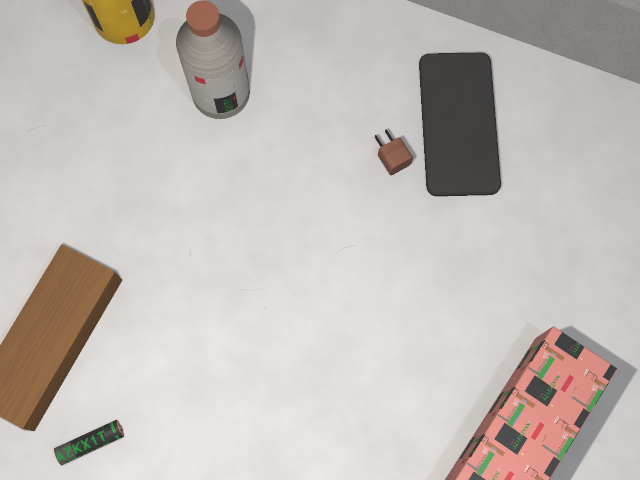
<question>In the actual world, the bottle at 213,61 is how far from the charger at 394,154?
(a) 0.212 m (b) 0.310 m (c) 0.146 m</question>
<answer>a</answer>
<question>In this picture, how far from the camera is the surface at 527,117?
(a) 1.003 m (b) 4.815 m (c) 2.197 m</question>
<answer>a</answer>
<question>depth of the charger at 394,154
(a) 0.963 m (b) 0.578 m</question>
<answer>a</answer>
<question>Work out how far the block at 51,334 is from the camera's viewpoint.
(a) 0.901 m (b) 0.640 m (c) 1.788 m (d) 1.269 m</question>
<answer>a</answer>
